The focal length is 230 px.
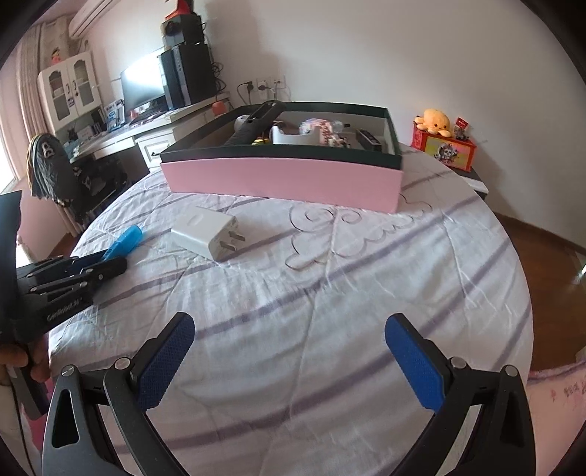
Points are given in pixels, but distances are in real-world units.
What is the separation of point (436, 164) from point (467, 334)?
10.11 inches

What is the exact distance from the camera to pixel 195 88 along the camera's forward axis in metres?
0.94

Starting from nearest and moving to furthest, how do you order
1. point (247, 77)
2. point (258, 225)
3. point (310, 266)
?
point (310, 266)
point (258, 225)
point (247, 77)

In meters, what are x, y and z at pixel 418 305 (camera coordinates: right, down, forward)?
(0.083, 0.043, 0.129)

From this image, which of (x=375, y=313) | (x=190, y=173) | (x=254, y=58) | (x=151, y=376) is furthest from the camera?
(x=254, y=58)

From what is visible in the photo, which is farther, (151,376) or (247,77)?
(247,77)

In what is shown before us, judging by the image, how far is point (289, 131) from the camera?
393 millimetres

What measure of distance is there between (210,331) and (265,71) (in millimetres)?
1377

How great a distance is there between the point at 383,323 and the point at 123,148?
1.44 m

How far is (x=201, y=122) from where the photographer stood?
1.02m

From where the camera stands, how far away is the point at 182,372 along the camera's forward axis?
10.9 centimetres

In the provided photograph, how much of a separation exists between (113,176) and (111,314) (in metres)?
1.88

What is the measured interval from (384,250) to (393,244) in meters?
0.01

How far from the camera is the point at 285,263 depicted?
168 millimetres

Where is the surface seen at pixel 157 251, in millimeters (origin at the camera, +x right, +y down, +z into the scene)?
(-128, 11, 190)

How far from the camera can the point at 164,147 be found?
0.93 metres

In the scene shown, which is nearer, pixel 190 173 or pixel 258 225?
pixel 258 225

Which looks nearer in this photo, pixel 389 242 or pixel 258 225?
pixel 389 242

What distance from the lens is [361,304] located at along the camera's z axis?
136 mm

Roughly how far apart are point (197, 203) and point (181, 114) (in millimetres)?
935

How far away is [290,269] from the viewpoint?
16.4 centimetres

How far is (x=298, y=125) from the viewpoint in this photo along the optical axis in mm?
392

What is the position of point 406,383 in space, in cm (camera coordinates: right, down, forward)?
(6.3, 7.8, 9.4)
